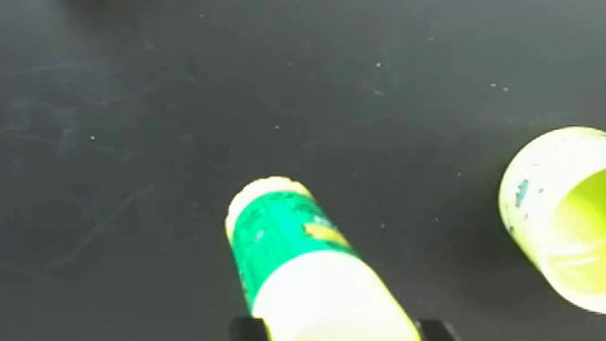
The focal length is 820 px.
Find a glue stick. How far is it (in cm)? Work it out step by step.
Pixel: (343, 331)
Endpoints: (265, 323), (383, 283)
Span in the image = √((383 - 265)² + (323 - 283)²) = 125 px
Physical span ≈ 2.6 cm
Depth = focal length × physical span / span in the image = 820 × 2.6 / 125 = 17.1 cm
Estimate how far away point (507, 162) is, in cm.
51.4
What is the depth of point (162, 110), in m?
0.527
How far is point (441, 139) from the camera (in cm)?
51.3
